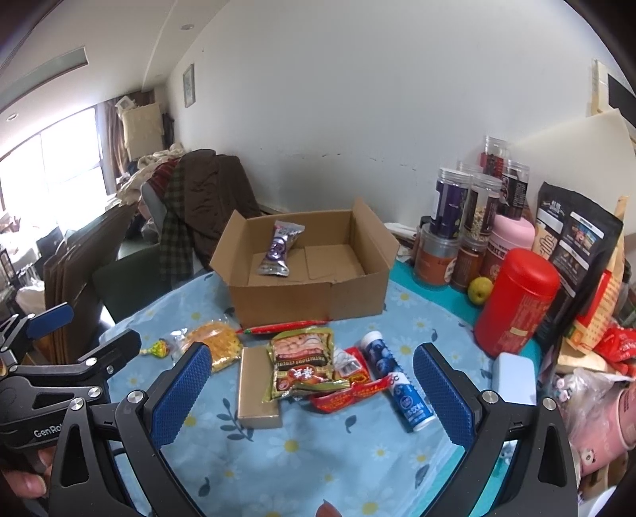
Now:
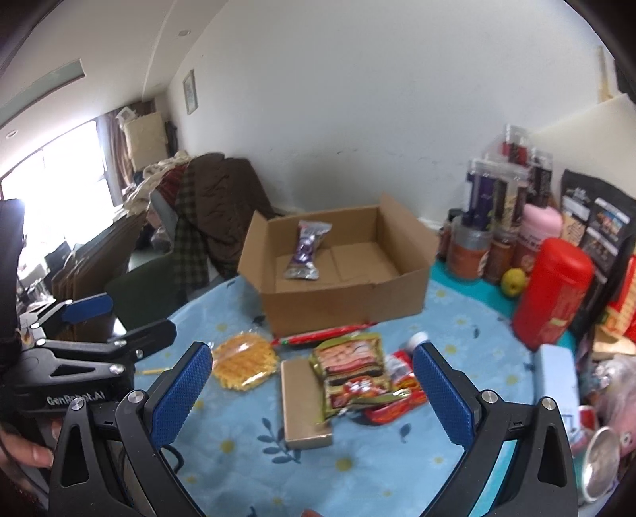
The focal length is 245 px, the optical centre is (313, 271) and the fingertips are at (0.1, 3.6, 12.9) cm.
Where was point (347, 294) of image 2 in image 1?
[308, 291]
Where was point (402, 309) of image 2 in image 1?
[362, 308]
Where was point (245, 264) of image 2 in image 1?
[216, 259]
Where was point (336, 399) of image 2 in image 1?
[280, 382]
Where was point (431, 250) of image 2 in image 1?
[392, 255]
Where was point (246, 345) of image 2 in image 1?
[215, 332]
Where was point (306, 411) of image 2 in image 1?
[258, 393]
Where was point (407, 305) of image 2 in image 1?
[367, 305]
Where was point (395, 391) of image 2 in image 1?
[336, 381]
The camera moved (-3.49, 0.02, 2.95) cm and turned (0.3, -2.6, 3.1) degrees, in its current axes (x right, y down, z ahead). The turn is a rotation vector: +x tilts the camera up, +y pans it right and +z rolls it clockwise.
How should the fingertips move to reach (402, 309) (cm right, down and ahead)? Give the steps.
Match in image 1: (362, 308)
Lens distortion: too large to triangulate
Depth by eye ≈ 33.9 cm
Right of the camera ≈ 13.0 cm
Down from the camera ≈ 5.5 cm
Offset = (right, down, depth) - fingertips = (13.0, 5.5, 33.9) - (0.1, 3.6, 12.9) = (12.9, 1.9, 21.0) cm
Between the fingers? no
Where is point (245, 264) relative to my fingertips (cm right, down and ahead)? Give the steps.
Match in image 1: (216, 259)
Lens distortion: too large to triangulate
Depth by eye ≈ 31.2 cm
Right of the camera ≈ -9.0 cm
Down from the camera ≈ -1.0 cm
Offset = (right, down, depth) - fingertips = (-9.0, -1.0, 31.2) - (0.1, 3.6, 12.9) = (-9.1, -4.6, 18.3) cm
Between the fingers? no
